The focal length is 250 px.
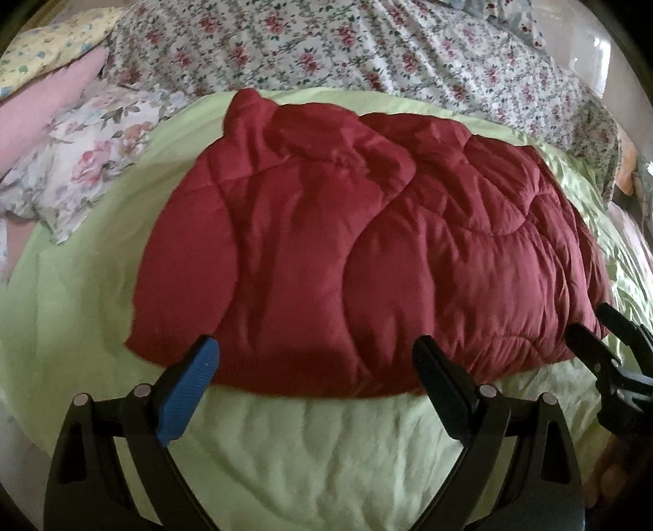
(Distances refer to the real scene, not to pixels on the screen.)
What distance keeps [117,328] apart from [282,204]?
0.688ft

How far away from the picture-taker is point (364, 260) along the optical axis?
14.0 cm

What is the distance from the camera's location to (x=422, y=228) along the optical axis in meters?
0.149

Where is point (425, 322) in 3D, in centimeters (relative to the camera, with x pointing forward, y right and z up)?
(12.6, 6.0, -3.0)

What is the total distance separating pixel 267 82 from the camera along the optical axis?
17.15 inches

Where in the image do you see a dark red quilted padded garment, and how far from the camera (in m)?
(359,253), 0.141 m

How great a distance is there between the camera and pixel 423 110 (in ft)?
1.444

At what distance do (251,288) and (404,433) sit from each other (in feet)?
0.536

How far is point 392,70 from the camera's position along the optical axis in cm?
40.4

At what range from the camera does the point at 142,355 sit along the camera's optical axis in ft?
0.448

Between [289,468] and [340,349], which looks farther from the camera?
[289,468]

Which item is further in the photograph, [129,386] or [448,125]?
[448,125]

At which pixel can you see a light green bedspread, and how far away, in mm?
(286, 449), 155 mm

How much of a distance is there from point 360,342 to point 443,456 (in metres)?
0.149

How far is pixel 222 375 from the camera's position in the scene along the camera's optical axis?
0.133 m

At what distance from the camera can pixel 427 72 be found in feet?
1.272

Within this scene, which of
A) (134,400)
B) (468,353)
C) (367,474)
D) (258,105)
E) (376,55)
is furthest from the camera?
(376,55)

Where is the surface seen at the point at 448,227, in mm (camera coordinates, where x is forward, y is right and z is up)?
(149, 89, 26)

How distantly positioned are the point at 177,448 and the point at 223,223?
0.177 m
